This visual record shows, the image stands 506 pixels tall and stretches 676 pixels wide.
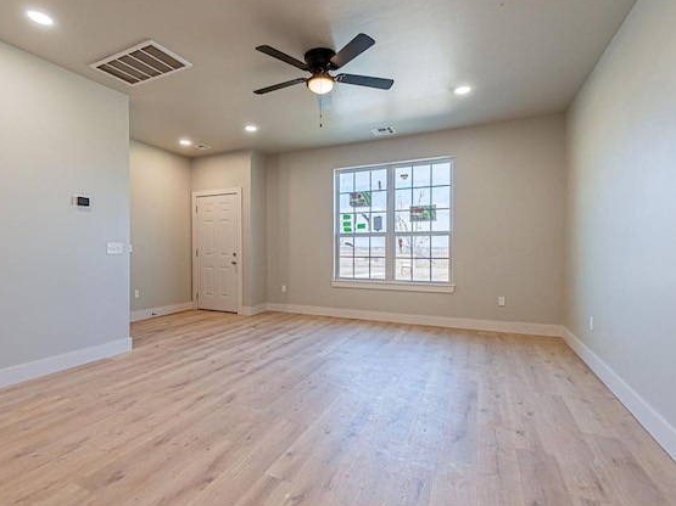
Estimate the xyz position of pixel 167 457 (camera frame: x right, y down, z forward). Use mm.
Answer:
(-911, 1093, 1830)

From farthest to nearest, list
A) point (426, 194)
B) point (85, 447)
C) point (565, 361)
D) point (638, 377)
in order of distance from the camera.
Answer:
1. point (426, 194)
2. point (565, 361)
3. point (638, 377)
4. point (85, 447)

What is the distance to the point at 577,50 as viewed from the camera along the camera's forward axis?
309 cm

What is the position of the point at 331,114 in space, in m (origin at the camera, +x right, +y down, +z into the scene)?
(-0.09, -1.73, 4.41)

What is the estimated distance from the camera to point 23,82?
9.50 ft

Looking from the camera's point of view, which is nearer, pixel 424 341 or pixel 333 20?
pixel 333 20

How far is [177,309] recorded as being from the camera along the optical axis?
6057mm

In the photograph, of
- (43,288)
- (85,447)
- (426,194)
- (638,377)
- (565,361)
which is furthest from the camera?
(426,194)

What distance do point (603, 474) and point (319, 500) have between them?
141 cm

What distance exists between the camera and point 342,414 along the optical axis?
2399 mm

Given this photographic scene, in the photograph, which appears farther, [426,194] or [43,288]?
[426,194]

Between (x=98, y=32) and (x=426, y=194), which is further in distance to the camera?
(x=426, y=194)

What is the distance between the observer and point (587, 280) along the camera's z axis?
3561mm

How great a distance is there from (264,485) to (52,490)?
969 millimetres

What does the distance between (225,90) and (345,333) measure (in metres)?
3.21

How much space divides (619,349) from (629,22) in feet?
7.82

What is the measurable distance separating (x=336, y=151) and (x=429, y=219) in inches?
74.3

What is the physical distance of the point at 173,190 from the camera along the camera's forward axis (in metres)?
6.02

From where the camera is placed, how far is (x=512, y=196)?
4.84 m

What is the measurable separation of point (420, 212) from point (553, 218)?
5.52 ft

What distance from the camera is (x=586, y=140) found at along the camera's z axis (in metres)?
3.64

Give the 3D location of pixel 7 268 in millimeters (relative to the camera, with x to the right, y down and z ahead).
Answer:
(-2731, 126, 2775)

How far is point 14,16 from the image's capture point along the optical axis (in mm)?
2447
